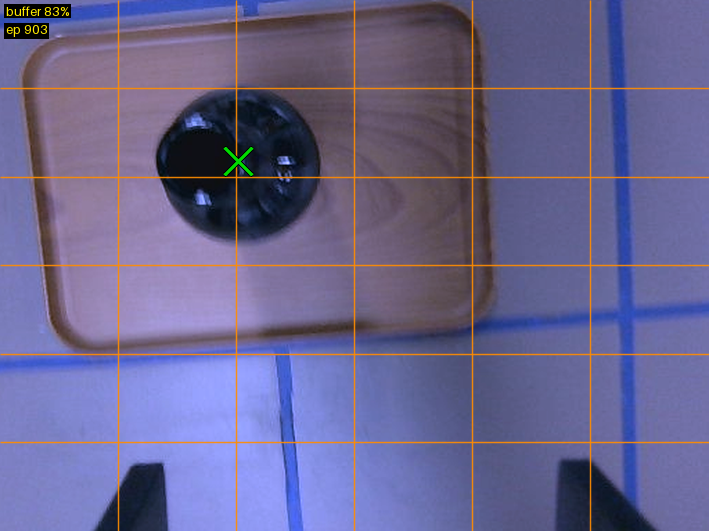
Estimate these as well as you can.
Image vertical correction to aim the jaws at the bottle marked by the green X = up
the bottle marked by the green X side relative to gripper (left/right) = left
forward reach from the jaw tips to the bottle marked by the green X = 13 cm
